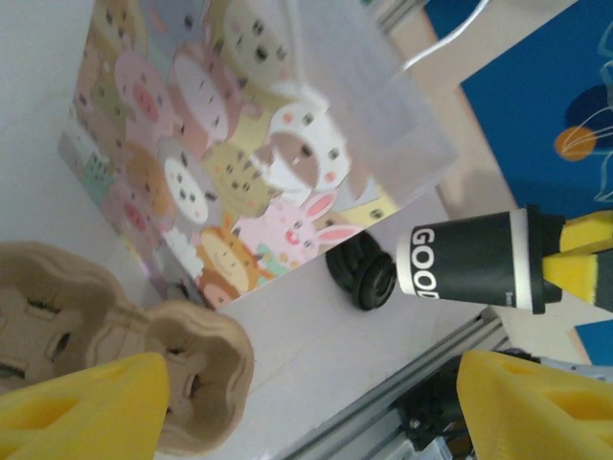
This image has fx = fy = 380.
**Distance of the point at column 11, row 320 from the lens, in inches?**
Approximately 10.3 in.

**Distance of the point at column 290, row 202 from the lens, in inches?**
Approximately 8.5 in.

**Distance of the point at column 13, row 335 from the lens, in inches?**
Approximately 10.2 in.

**Distance of the point at column 475, row 235 from the lens, in inches?**
Approximately 11.9 in.

**Distance of the point at column 494, row 287 from the lens, in inches?**
Approximately 11.6 in.

